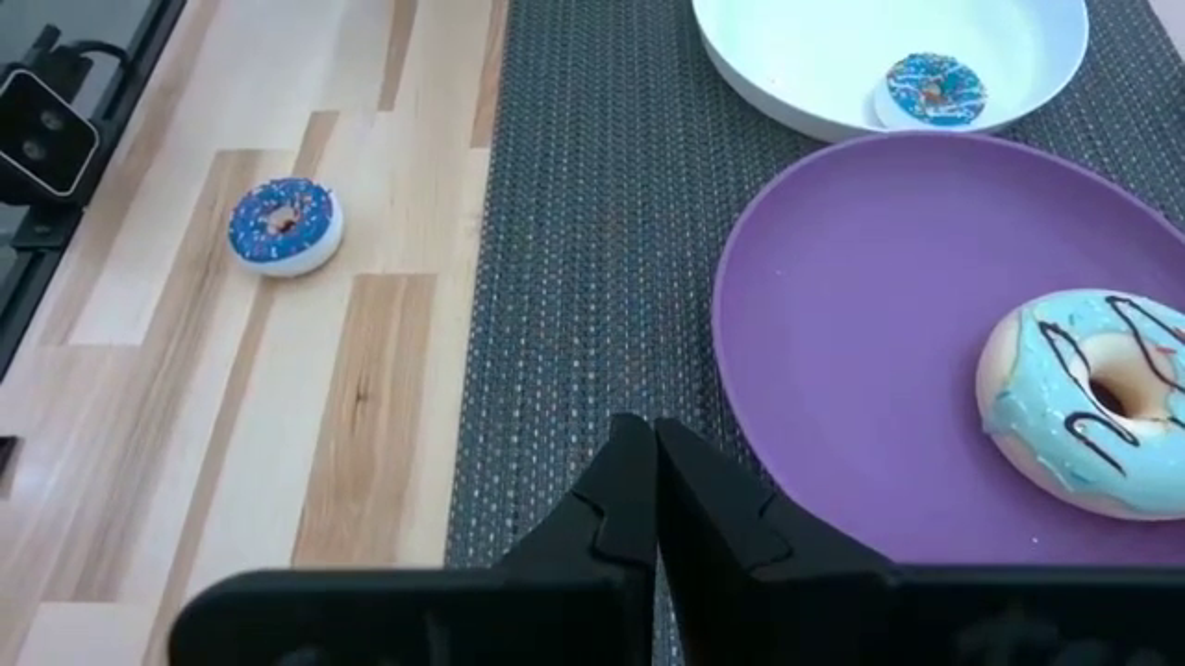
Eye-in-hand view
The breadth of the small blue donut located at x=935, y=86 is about 4.3 cm.
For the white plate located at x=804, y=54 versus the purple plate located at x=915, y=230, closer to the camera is the purple plate.
